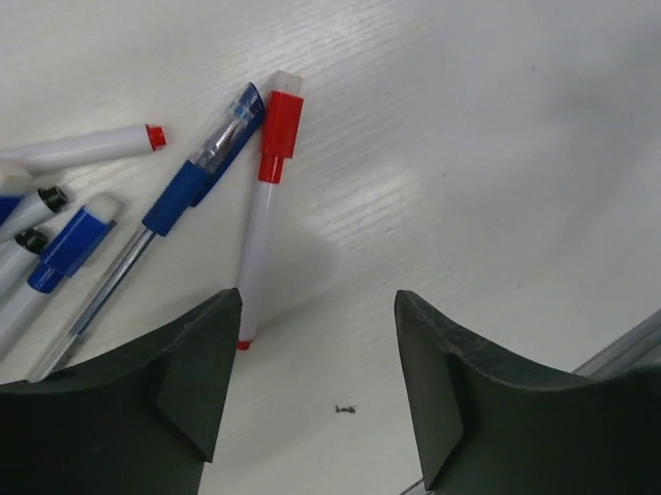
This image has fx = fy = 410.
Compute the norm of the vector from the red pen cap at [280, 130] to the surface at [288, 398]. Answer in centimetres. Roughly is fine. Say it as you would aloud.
twelve centimetres

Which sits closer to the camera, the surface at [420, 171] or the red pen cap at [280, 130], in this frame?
the red pen cap at [280, 130]

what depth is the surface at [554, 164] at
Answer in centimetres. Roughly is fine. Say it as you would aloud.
twenty-one centimetres

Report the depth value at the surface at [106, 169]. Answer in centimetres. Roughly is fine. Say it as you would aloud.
fourteen centimetres

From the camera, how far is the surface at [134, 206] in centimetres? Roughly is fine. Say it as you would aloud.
fifteen centimetres

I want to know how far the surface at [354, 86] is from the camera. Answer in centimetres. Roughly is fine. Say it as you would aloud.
seventeen centimetres

